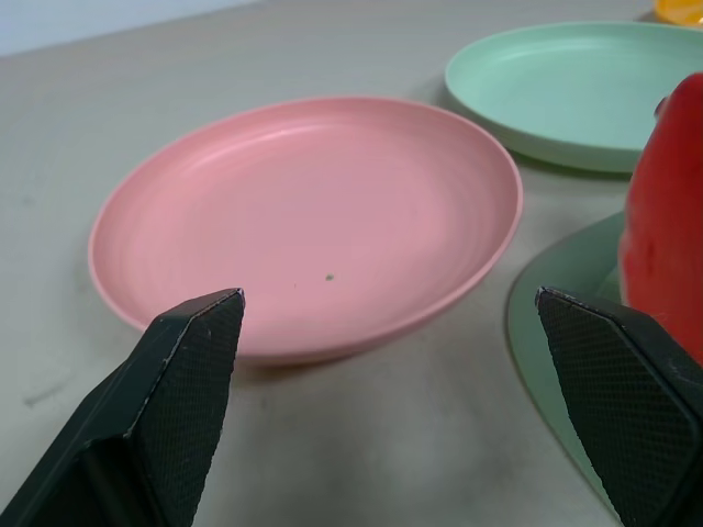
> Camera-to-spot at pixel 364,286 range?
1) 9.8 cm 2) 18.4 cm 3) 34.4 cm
2)
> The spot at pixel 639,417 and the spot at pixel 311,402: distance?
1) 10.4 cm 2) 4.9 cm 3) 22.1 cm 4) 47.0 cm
1)
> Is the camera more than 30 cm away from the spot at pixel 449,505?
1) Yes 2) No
2)
